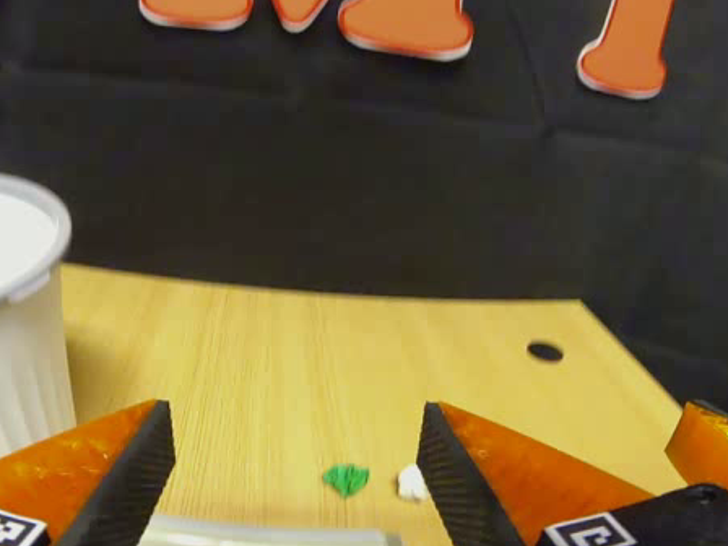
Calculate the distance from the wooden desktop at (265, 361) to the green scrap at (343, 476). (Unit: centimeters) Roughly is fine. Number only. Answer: 17
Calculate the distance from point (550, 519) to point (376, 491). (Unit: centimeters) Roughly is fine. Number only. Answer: 31
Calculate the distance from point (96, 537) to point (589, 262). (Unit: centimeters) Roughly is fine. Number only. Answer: 73
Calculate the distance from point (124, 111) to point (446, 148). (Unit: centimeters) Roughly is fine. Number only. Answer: 36
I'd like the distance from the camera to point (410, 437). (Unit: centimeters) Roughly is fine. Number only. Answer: 43
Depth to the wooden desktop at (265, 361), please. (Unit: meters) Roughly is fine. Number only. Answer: 0.50
